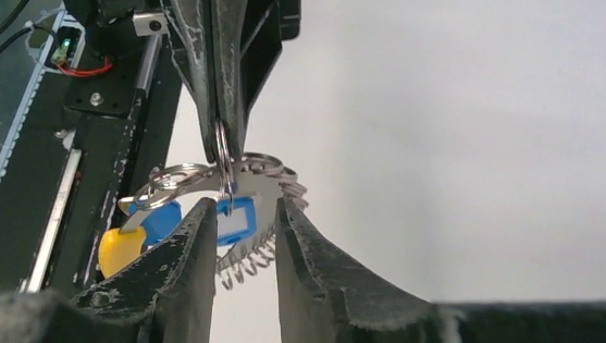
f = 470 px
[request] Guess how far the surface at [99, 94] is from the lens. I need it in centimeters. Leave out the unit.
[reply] 49.6
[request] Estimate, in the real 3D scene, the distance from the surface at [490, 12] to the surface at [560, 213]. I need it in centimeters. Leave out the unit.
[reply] 30.1
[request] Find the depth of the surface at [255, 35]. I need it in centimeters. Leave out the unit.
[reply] 18.3
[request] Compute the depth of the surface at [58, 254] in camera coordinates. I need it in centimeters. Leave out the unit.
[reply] 42.1
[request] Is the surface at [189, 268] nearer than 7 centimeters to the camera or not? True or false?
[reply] false
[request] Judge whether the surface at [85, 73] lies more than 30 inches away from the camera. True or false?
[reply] false
